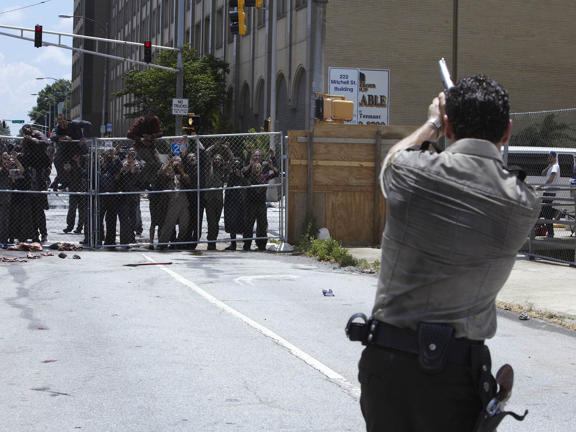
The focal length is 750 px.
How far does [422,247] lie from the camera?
261 cm

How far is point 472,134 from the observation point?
2.64m

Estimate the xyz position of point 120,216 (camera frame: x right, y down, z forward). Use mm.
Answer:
(-3427, 0, 15319)

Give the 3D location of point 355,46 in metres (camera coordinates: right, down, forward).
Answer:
(2.86, -7.17, 31.78)

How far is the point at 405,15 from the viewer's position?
105ft

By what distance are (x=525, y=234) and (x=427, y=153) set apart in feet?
1.52

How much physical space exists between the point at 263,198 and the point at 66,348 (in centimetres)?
902

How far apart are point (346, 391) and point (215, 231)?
10387 mm

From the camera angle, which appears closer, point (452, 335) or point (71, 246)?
point (452, 335)

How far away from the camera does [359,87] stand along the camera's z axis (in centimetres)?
1803

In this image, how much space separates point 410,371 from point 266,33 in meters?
37.3

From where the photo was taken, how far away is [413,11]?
106 ft

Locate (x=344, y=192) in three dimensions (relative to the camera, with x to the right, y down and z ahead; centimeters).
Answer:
(120, -50, 1609)

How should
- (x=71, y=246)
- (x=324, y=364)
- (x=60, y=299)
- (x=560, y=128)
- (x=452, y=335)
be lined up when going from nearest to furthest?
(x=452, y=335), (x=324, y=364), (x=60, y=299), (x=71, y=246), (x=560, y=128)

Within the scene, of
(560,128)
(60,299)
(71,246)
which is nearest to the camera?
(60,299)

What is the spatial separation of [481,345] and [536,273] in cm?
1066

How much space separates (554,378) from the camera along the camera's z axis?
627 cm

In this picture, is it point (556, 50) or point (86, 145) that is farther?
point (556, 50)

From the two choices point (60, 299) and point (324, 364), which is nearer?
point (324, 364)

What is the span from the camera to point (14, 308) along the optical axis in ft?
28.7

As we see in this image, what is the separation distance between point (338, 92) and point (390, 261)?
51.1 ft

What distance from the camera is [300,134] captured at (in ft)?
52.1

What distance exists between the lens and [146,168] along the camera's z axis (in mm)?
15288
